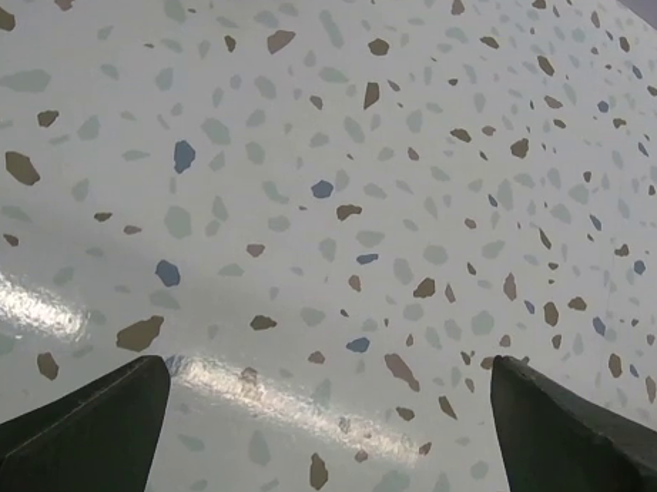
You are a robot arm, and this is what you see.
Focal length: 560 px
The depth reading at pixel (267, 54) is 15 in.
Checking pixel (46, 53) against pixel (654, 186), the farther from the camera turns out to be pixel (654, 186).
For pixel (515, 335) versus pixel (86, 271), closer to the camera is pixel (86, 271).
